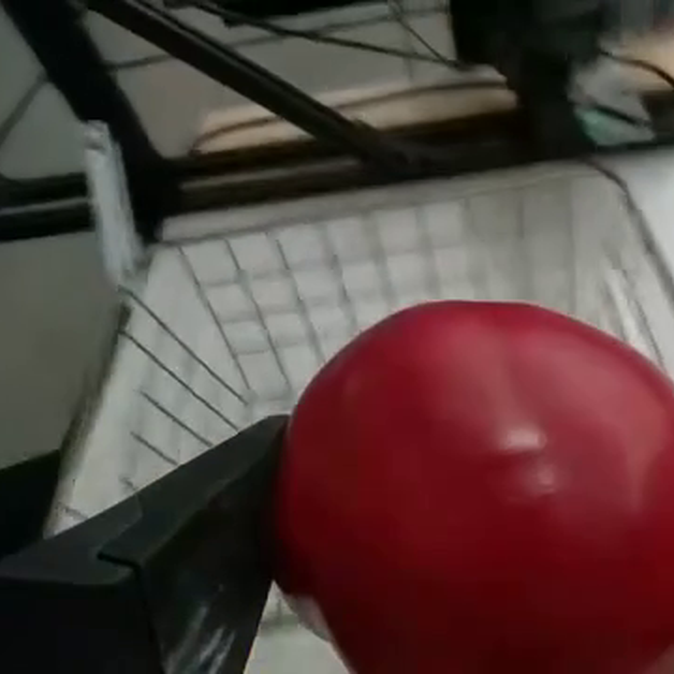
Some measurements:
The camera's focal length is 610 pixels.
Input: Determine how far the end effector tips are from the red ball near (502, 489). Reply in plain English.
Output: From the fingertips, the distance to the red ball near (502, 489) comes to 0.028 meters.
